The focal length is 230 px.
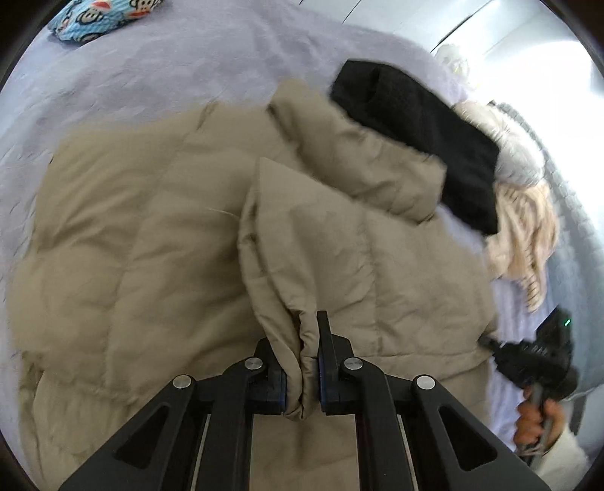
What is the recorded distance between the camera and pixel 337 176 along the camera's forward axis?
18.5cm

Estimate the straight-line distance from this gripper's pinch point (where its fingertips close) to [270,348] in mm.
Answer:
37

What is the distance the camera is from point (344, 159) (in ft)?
0.594

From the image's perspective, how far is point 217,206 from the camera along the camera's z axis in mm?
121

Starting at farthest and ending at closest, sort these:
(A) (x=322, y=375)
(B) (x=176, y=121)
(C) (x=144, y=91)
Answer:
(C) (x=144, y=91)
(B) (x=176, y=121)
(A) (x=322, y=375)

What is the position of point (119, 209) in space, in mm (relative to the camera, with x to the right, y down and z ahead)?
(-96, -25, 92)

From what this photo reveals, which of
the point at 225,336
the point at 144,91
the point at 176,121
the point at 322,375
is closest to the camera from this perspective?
the point at 322,375

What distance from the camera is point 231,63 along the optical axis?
235 millimetres

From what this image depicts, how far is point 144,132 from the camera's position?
0.347 feet

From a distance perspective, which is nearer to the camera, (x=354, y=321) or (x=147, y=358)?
(x=147, y=358)

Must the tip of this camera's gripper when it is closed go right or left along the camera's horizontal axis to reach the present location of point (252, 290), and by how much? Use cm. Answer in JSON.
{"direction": "left", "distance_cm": 2.5}

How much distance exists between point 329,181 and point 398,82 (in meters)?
0.284

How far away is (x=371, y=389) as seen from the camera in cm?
6.7

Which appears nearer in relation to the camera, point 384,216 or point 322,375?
point 322,375

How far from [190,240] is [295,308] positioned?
63 mm

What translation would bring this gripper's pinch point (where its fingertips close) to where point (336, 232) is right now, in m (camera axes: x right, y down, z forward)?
(0.022, -0.051, 0.023)

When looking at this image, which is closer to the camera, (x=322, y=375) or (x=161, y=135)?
(x=322, y=375)

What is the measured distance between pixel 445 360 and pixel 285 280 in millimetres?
178

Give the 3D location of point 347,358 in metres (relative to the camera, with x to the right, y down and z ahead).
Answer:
(0.017, 0.040, 0.084)

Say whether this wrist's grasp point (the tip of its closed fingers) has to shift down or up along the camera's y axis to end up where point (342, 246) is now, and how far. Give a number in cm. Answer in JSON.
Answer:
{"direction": "up", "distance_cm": 4.2}

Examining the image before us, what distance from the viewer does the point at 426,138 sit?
1.059 ft

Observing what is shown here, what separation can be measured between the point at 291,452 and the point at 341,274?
0.120 m

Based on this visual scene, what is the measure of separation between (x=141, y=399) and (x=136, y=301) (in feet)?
0.163

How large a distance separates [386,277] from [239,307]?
0.102 meters

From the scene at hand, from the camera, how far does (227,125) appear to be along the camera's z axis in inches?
5.73

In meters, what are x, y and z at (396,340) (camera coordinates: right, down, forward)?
(0.066, 0.060, 0.153)

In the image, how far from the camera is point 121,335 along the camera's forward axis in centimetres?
8.1
